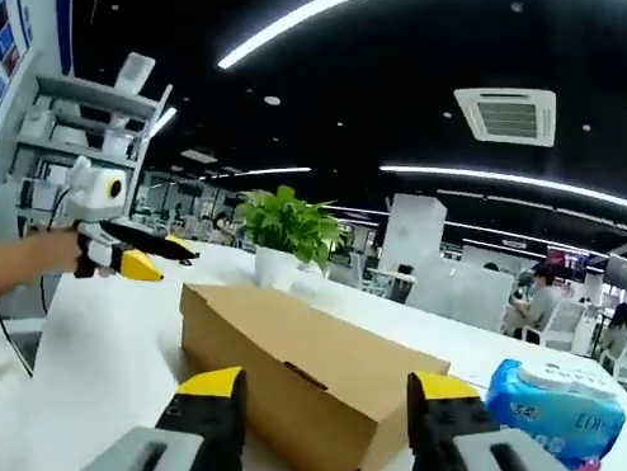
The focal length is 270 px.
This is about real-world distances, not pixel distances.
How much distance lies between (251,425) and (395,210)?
232.74 inches

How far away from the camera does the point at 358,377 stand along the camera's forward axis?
0.169 meters

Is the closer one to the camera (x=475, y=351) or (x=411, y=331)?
(x=475, y=351)

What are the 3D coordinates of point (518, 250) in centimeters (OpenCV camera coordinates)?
(430.6, 24.0, 442.0)

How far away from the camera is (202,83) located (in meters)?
2.935

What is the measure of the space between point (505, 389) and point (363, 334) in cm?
17.2

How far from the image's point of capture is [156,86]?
9.789 ft

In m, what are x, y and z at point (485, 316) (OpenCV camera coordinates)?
(0.701, 0.320, 0.890)

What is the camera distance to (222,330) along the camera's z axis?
23.5 cm

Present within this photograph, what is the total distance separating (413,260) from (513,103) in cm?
420.0

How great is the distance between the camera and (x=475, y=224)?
16.521ft

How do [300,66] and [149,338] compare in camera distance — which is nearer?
[149,338]

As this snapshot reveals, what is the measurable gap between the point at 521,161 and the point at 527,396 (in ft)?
12.308

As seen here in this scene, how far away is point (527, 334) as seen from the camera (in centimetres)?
176.8

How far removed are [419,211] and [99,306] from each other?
5988 mm

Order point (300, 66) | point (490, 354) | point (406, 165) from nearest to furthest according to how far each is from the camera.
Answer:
point (490, 354)
point (300, 66)
point (406, 165)

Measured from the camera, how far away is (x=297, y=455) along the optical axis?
150mm

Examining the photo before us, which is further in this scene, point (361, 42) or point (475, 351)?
point (361, 42)

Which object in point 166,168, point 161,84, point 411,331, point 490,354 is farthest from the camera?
point 166,168

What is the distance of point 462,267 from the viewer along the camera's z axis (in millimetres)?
1058

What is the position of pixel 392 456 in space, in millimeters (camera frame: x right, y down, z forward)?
(68, 190, 165)

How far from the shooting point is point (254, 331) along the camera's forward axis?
0.721 feet

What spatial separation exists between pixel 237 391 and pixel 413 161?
4339 mm
